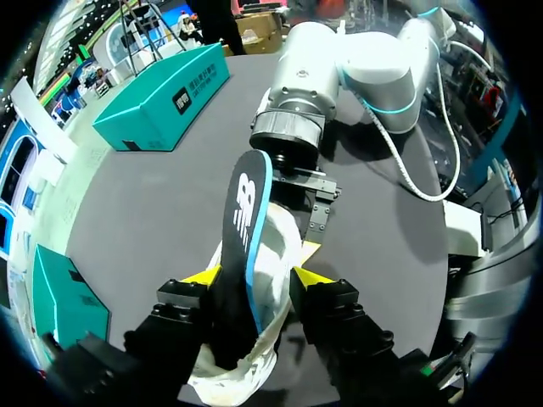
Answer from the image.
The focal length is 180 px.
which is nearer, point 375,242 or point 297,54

Point 297,54 is closer.

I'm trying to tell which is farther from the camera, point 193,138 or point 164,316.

Point 193,138 is the farther one.

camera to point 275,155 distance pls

Depth: 16.2 cm.

